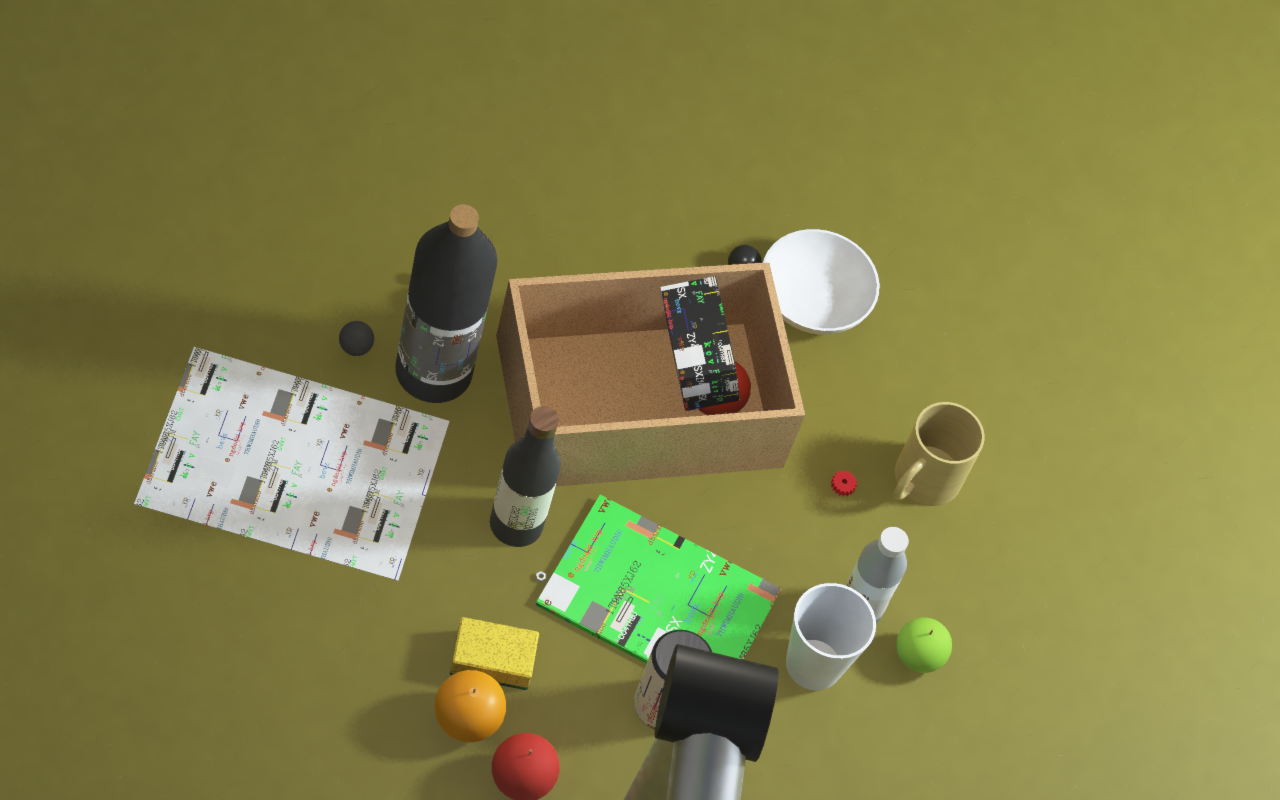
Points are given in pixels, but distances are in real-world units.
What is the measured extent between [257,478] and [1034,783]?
0.91m

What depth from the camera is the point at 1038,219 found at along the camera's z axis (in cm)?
361.4

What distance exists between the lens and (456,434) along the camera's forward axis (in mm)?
3332

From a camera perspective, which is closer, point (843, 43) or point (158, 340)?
point (158, 340)

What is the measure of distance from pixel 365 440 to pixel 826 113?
2.436ft

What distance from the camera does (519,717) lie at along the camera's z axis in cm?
317.0

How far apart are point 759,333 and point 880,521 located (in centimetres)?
25.5

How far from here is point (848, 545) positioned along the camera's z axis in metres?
3.34

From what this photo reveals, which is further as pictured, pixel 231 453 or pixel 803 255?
pixel 803 255

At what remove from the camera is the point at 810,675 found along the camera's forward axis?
3.20 m

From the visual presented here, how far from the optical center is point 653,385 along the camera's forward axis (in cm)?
340.3

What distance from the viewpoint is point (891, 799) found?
3.19 meters

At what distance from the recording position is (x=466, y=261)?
3.13 m

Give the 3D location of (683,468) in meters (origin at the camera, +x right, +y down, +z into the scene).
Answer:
(0.049, 0.077, 3.336)

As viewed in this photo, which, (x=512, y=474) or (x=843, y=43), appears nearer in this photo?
(x=512, y=474)

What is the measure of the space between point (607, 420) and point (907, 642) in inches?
16.78

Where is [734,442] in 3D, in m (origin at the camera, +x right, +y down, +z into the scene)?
(0.105, 0.047, 3.303)
